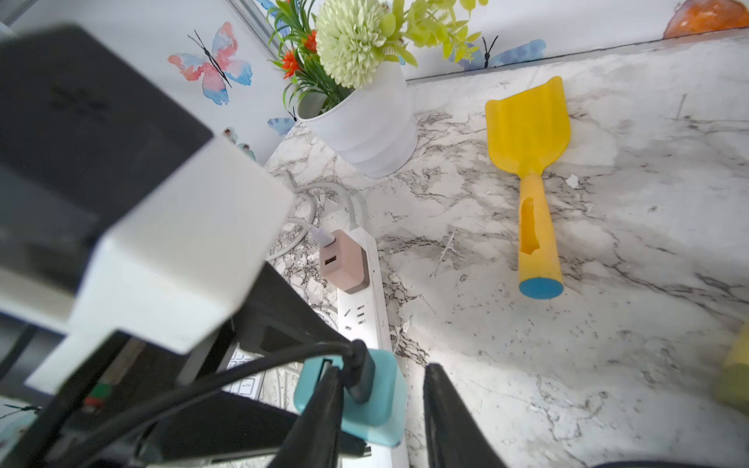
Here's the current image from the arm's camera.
Question: Of the flower pot at pixel (365, 121) and the pink charger at pixel (342, 260), which is farther away from the fingertips on the gripper?
Answer: the flower pot

Question: In this gripper-camera view, which is farther from the fingertips: the teal charger at pixel (376, 401) or the yellow shovel?
Answer: the yellow shovel

Question: Please identify whether the black plug or the white power strip is farther from the gripper's fingertips.
Answer: the white power strip

